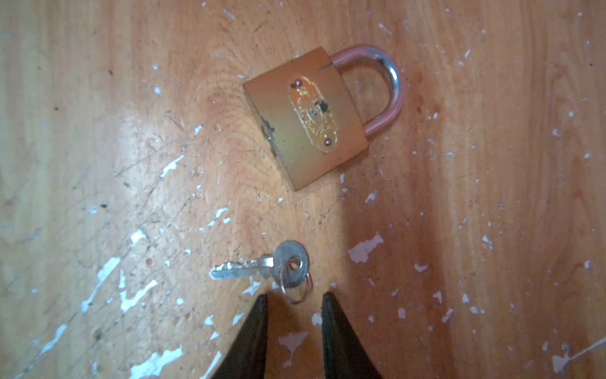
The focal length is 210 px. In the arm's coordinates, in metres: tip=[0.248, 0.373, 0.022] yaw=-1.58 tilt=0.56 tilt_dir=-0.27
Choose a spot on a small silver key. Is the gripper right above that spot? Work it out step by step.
Small silver key: pixel (249, 267)
Going straight down, the gripper lands at: (290, 296)
Error right in the image ~ -0.019 m
Error up in the image ~ 0.014 m
Image right, in the arm's axes = (cos(yaw), sin(yaw)) = (cos(-1.58), sin(-1.58)) = (-0.009, -1.000)
Image up, in the arm's axes = (-sin(yaw), cos(yaw)) = (1.000, -0.009)
Move = error right * image right + error up * image up = -0.019 * (-0.009, -1.000) + 0.014 * (1.000, -0.009) = (0.014, 0.019) m
New position = tip + move = (0.248, 0.373) + (0.014, 0.019) = (0.262, 0.392) m
Distance to move = sqrt(0.014**2 + 0.019**2) = 0.024 m
Lined up (within 0.02 m)? 0.024 >= 0.02, so no
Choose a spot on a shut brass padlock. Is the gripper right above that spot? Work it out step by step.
Shut brass padlock: pixel (306, 117)
Going straight down, the gripper lands at: (290, 296)
Error right in the image ~ 0.004 m
Error up in the image ~ 0.075 m
Image right, in the arm's axes = (cos(yaw), sin(yaw)) = (cos(-1.58), sin(-1.58)) = (-0.009, -1.000)
Image up, in the arm's axes = (-sin(yaw), cos(yaw)) = (1.000, -0.009)
Move = error right * image right + error up * image up = 0.004 * (-0.009, -1.000) + 0.075 * (1.000, -0.009) = (0.075, -0.005) m
New position = tip + move = (0.248, 0.373) + (0.075, -0.005) = (0.323, 0.368) m
Distance to move = sqrt(0.075**2 + (-0.005)**2) = 0.075 m
Lined up (within 0.02 m)? 0.075 >= 0.02, so no
